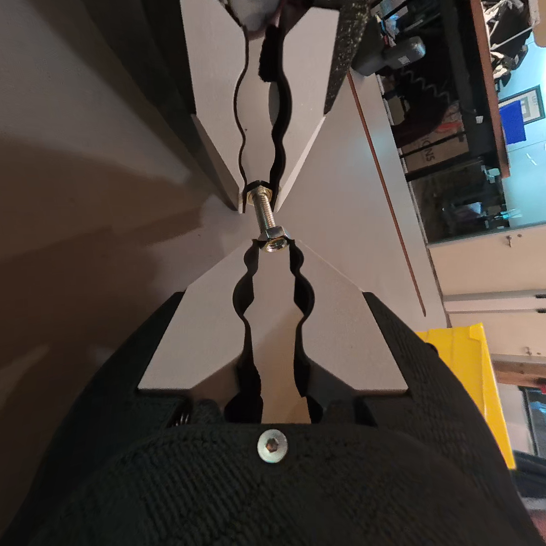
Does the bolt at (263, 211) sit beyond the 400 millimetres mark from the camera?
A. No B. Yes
A
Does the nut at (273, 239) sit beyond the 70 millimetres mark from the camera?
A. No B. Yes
B
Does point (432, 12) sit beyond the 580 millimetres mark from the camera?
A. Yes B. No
A
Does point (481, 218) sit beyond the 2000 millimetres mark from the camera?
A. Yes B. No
A
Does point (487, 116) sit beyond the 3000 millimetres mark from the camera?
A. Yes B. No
B
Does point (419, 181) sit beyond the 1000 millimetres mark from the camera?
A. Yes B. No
A
